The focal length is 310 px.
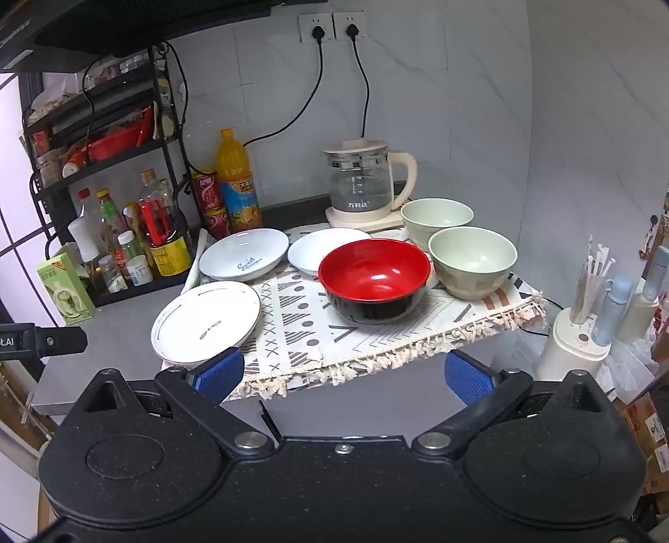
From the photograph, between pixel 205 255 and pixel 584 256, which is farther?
pixel 584 256

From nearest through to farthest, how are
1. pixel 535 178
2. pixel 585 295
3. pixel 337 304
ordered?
pixel 337 304 < pixel 585 295 < pixel 535 178

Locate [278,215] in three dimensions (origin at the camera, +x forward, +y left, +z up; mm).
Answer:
(783, 168, 153)

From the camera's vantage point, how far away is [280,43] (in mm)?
579

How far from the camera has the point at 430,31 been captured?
25.18 inches

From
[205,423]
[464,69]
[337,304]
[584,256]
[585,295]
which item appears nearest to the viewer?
[205,423]

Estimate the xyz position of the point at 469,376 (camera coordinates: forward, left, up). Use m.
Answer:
(0.106, -0.047, -0.038)

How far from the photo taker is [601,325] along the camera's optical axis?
23.42 inches

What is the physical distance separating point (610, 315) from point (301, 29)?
3.379 feet

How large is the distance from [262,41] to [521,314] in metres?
0.794

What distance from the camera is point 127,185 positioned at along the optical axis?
63.0cm

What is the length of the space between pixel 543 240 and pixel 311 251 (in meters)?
0.909

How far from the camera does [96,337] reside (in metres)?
0.482

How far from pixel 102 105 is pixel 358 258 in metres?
0.711

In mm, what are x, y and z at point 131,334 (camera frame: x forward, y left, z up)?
(485, 402, -113)

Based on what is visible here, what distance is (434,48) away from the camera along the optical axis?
66.9cm

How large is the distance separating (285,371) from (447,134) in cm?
79.4

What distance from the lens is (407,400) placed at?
1.749ft

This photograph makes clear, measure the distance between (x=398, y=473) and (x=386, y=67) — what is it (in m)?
0.861

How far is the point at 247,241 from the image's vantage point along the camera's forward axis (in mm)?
681

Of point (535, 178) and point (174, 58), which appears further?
point (535, 178)

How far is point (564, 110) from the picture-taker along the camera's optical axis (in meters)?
0.716

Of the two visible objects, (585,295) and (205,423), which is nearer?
(205,423)
